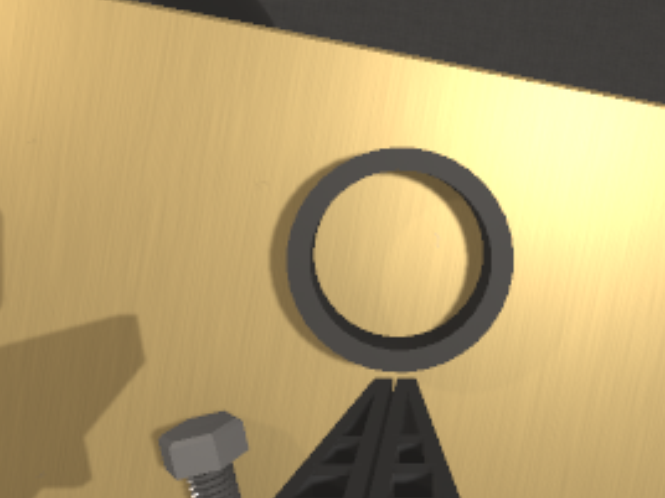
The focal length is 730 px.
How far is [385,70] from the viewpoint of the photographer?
0.32 m

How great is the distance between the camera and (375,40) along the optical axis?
1.11 meters

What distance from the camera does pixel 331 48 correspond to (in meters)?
0.32

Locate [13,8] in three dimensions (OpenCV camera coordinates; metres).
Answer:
(-0.131, -0.101, 0.323)

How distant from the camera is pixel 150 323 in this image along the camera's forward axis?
1.104 feet

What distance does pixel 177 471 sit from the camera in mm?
311

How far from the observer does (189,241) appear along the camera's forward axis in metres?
0.33

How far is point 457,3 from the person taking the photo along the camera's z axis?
109.9cm

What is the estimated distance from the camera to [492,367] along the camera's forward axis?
33.1 centimetres

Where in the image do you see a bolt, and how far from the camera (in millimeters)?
[209, 474], 320 millimeters
